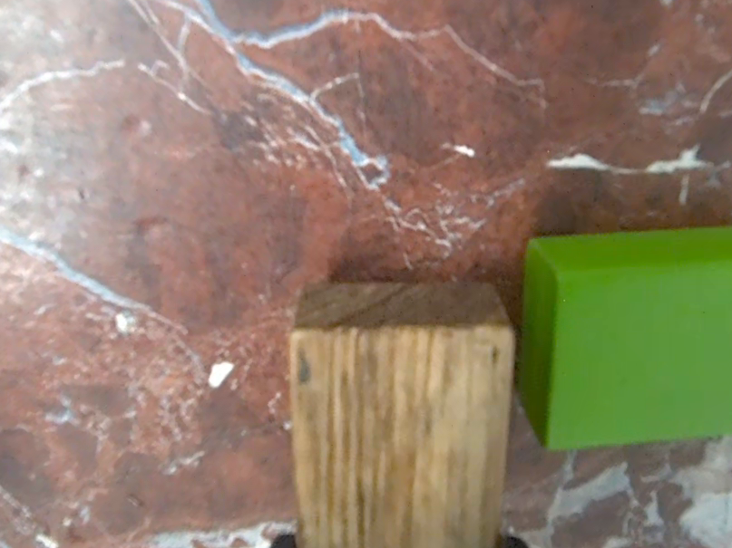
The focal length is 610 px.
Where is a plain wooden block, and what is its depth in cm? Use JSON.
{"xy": [405, 354], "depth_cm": 7.8}
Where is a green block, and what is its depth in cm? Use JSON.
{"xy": [695, 331], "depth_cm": 9.3}
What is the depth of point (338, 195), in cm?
9.6
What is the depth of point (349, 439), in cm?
8.2
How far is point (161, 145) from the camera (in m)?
0.091
